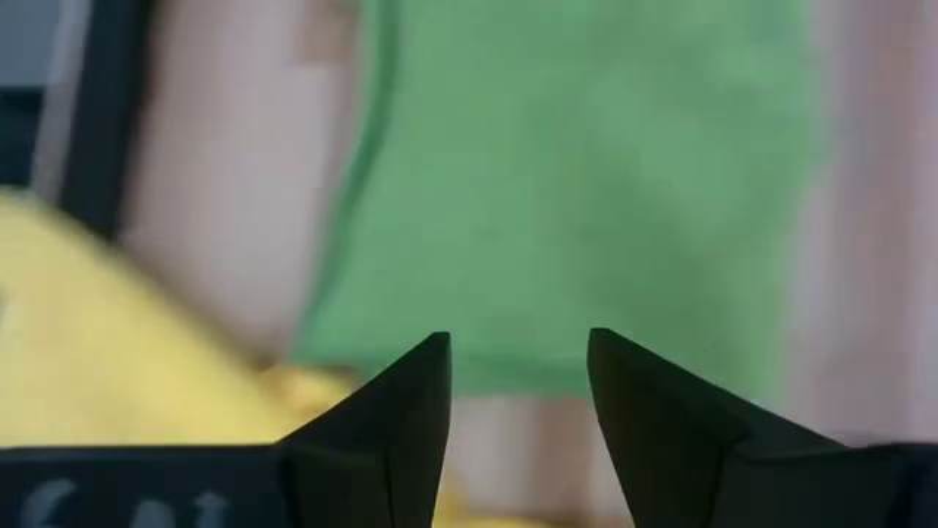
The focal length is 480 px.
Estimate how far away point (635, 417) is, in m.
0.081
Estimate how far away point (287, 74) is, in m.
0.221
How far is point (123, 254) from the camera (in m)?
0.216
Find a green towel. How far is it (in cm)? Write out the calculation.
Pixel: (581, 162)
Endpoints: (344, 190), (799, 199)
Apparent span = sqrt((799 - 344)^2 + (199 - 190)^2) = 455 px
Real span ≈ 20.1 cm
Distance from the camera = focal length * real span / apparent span = 480 * 20.1 / 455 = 21.2 cm
